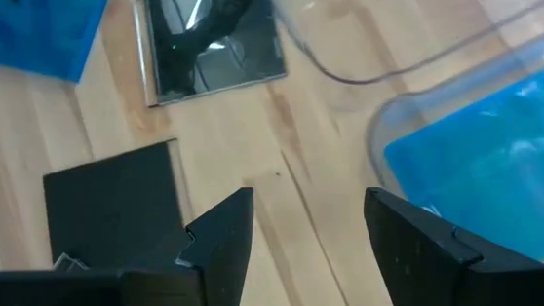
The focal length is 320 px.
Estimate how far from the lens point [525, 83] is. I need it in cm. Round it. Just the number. 26
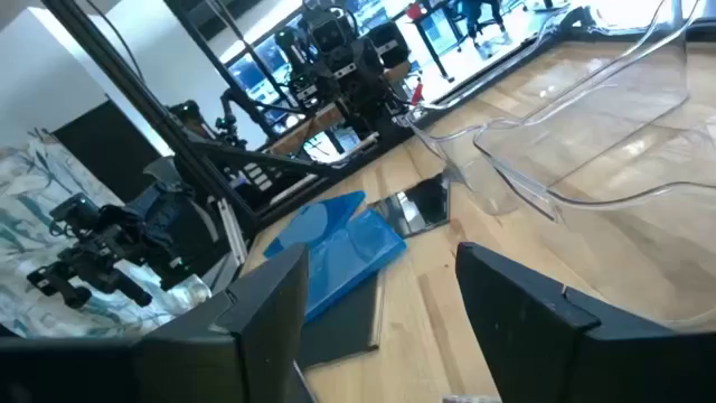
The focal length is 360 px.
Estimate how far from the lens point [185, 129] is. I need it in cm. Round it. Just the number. 72
